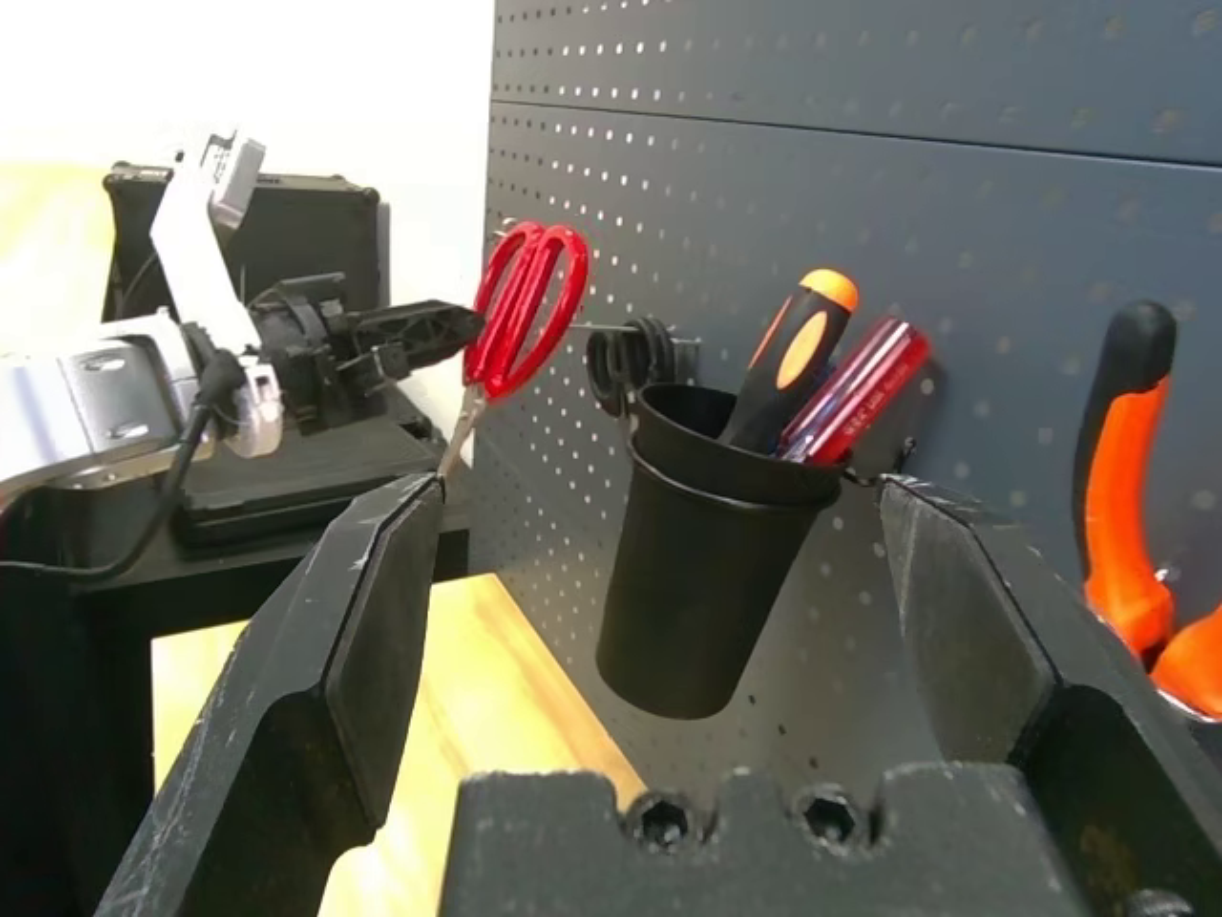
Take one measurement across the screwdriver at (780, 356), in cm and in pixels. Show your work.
True span ≈ 2.6 cm
Edges: (758, 345), (821, 377)
Apparent span = √((821 − 758)² + (377 − 345)²) = 71 px
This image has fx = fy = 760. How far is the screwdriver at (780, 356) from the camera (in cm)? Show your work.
Distance = focal length × true span / apparent span = 760 × 2.6 / 71 = 27.8 cm
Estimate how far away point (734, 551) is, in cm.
26.4
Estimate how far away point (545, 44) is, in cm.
52.3
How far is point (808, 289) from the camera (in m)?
0.270
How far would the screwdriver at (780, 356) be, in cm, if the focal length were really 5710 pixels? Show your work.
Distance = focal length × true span / apparent span = 5710 × 2.6 / 71 = 209.1 cm
